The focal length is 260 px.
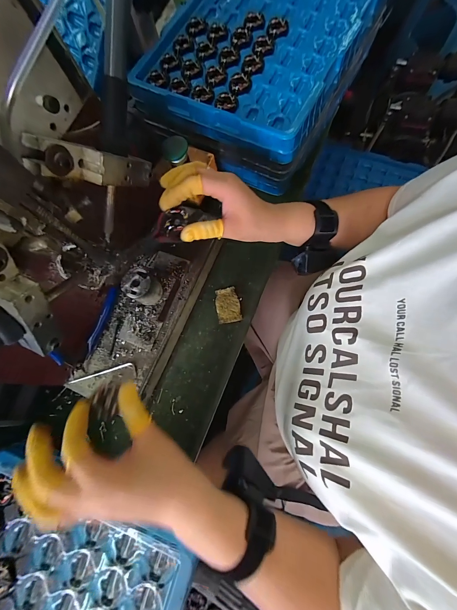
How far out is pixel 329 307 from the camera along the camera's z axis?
0.29 meters

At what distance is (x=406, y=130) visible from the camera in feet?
2.32

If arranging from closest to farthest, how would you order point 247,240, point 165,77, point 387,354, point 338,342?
point 387,354, point 338,342, point 247,240, point 165,77

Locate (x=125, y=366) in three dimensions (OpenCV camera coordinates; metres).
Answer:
(-0.134, 0.080, 0.343)

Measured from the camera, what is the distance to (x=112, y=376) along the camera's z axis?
1.124 feet

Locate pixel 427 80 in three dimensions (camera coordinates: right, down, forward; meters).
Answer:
(0.541, -0.608, 0.718)

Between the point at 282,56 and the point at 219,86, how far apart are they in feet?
0.35

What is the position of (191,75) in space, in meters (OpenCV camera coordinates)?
(-0.054, -0.337, 0.388)

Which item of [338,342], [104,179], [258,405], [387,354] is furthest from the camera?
[258,405]

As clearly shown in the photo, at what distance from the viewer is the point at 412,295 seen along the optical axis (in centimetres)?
21.9

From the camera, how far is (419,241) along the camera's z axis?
0.734 ft

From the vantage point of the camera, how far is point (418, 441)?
0.18 meters

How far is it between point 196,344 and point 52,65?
1.030 ft

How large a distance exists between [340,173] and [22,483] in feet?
2.76

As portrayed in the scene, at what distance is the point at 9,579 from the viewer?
0.29 m

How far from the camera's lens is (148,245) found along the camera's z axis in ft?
1.18

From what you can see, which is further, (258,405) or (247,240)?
(258,405)

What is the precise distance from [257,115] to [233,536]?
48.2 cm

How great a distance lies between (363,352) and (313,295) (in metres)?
0.10

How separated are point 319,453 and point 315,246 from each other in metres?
0.25

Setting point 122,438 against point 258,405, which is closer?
point 122,438

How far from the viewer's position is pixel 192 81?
15.16 inches
